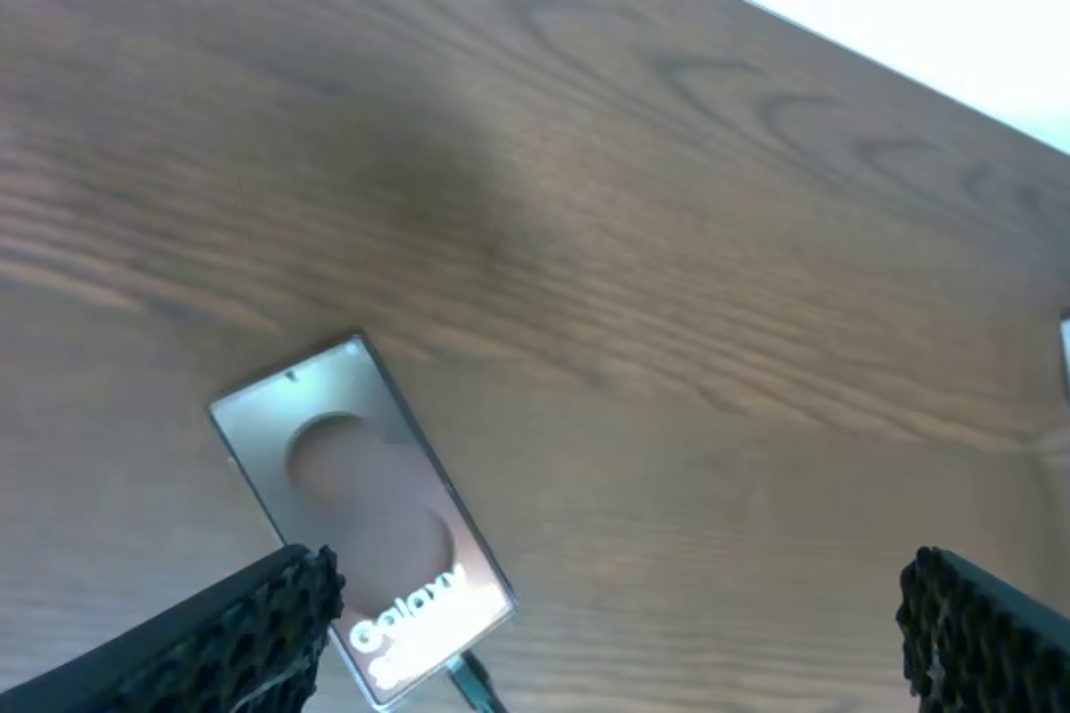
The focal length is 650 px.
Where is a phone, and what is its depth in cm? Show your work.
Position in the image: (323, 436)
Opposite edges: (284, 369), (448, 661)
Span in pixels = √((448 - 284)² + (661 - 369)²) = 335 px
Actual span ≈ 16.1 cm
Distance from the camera = focal length × actual span / span in pixels = 650 × 16.1 / 335 = 31.2 cm
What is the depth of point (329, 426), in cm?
31.1
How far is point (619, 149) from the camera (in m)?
0.44
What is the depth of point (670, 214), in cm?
44.3
